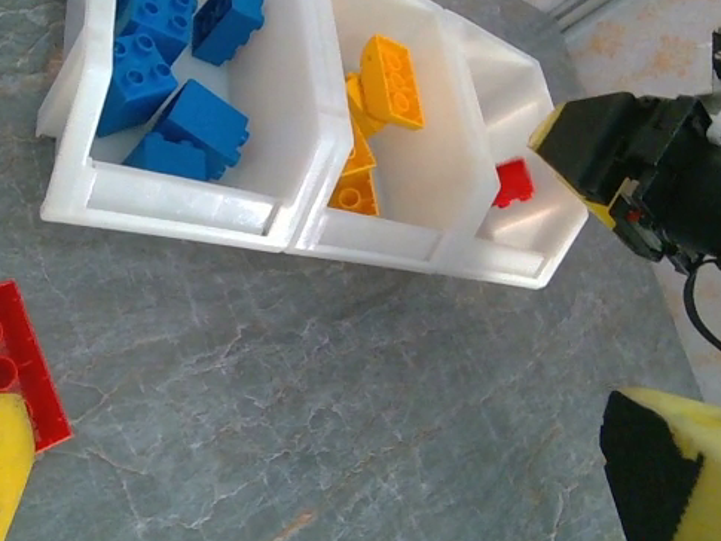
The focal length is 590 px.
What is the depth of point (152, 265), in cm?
28.7
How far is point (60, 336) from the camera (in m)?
0.247
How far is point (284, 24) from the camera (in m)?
0.322
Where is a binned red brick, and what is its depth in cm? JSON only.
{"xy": [512, 180], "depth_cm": 43.3}
